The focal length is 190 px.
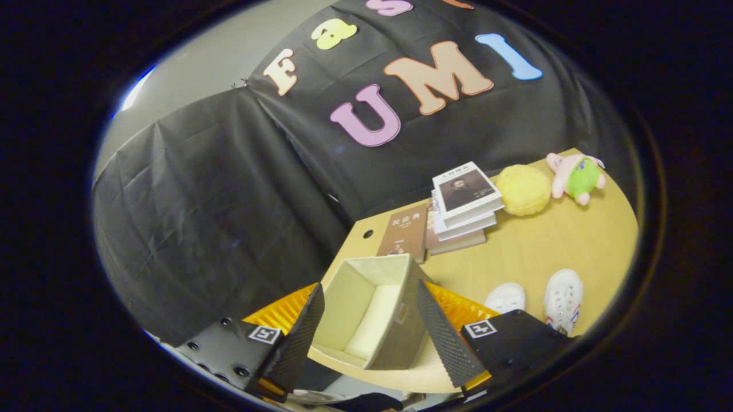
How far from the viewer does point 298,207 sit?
98.1 cm

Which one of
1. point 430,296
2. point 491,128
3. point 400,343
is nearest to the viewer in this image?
point 430,296

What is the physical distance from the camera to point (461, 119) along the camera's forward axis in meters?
0.620

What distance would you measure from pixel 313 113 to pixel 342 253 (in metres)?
0.855

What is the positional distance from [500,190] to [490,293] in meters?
0.316

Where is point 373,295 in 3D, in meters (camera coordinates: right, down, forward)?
(0.008, 0.269, 0.490)

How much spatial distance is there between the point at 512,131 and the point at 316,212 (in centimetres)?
107.8

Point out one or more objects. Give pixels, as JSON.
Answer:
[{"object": "bench", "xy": [550, 240]}]

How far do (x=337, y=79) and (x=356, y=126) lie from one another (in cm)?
30.6

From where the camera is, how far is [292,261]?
84.5 cm

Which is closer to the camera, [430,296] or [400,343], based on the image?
[430,296]

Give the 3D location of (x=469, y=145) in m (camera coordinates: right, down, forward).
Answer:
(0.432, -0.342, 0.688)

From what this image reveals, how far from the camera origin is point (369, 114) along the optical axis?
0.757 m

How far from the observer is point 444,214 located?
0.465 m

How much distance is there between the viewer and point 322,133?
0.919 m

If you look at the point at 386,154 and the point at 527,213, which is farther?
the point at 386,154

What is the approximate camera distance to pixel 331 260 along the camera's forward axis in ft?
3.290

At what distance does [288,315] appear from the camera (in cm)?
8.7
